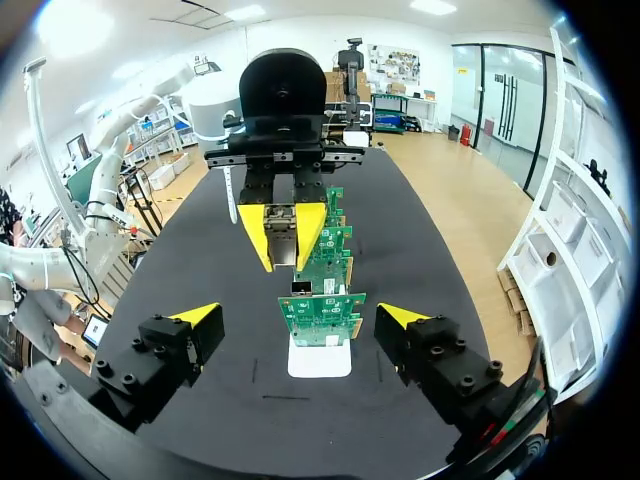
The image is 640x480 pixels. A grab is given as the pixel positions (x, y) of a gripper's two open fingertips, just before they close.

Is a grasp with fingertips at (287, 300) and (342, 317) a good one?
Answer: No

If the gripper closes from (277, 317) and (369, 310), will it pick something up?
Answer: Yes

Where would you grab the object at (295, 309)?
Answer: [[272, 309], [375, 313]]

